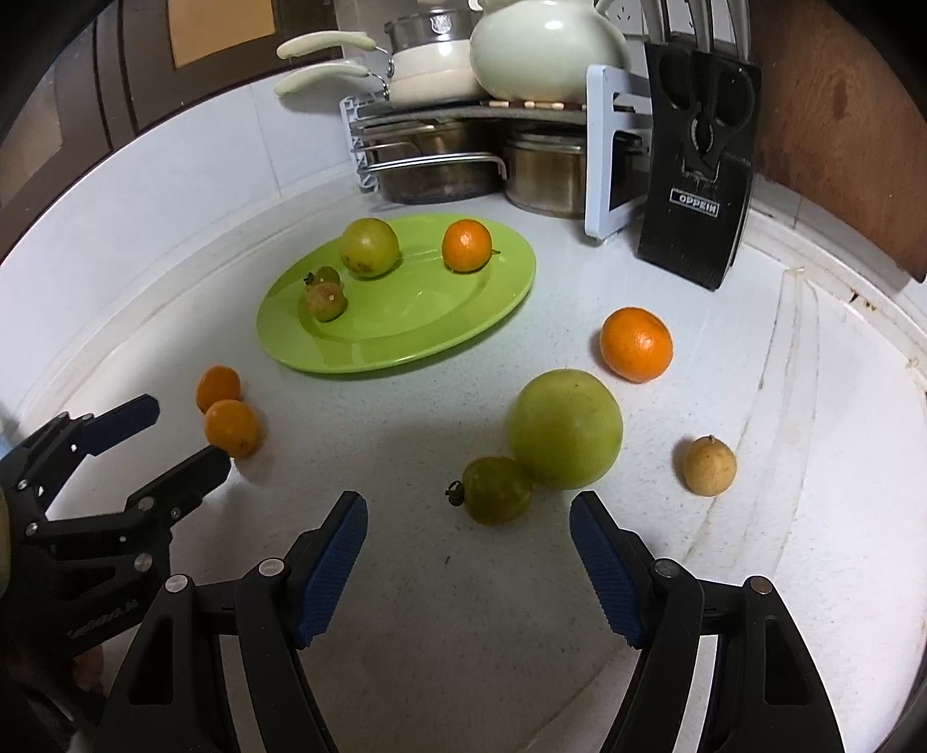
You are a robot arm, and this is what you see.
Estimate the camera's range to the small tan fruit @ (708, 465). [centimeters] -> About 12.4 cm from the camera.
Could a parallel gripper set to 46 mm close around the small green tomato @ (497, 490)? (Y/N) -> Y
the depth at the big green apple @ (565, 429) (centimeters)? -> 12.7 cm from the camera.
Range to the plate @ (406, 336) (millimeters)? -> 207 mm or so.
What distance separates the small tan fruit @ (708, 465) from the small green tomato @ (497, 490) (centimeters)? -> Approximately 9.1 cm.
